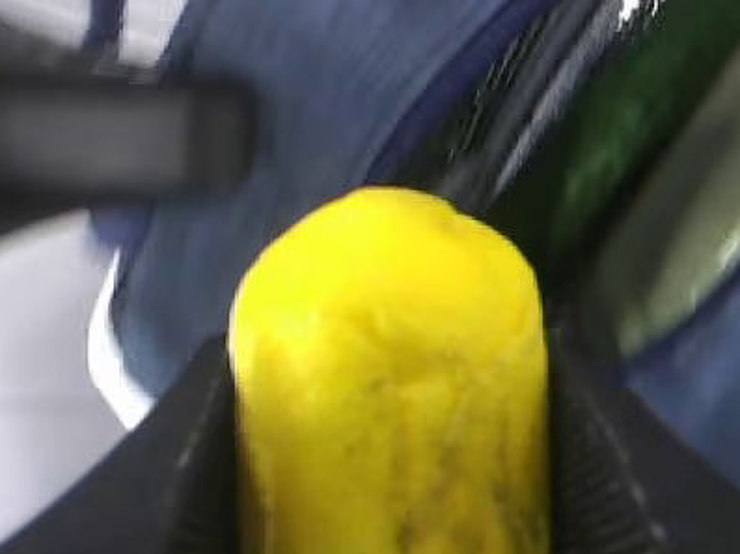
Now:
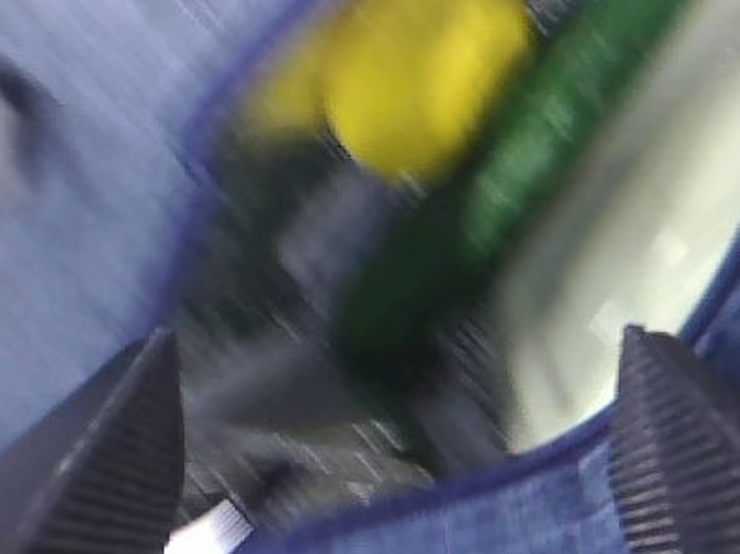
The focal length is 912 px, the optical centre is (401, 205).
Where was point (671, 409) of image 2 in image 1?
on the gripper
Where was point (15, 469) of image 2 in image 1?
on the gripper
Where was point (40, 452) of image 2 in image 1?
on the gripper
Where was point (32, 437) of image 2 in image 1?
on the gripper
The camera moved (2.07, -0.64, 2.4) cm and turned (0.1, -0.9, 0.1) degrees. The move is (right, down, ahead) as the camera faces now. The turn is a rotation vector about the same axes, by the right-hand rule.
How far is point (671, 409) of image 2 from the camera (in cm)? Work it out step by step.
In image 1: it moves with the camera, so can't triangulate
Depth ≈ 10.0 cm
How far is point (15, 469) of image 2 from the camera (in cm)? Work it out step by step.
In image 1: it moves with the camera, so can't triangulate
Depth ≈ 8.5 cm
